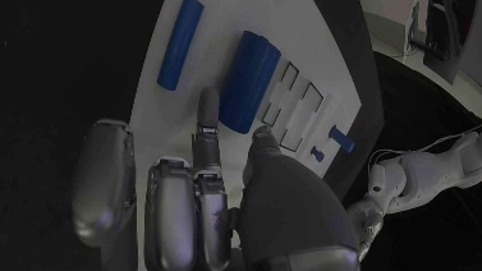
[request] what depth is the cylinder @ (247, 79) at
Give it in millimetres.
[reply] I'd estimate 120 mm.
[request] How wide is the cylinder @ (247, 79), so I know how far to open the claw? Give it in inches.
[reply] 1.2 in wide.
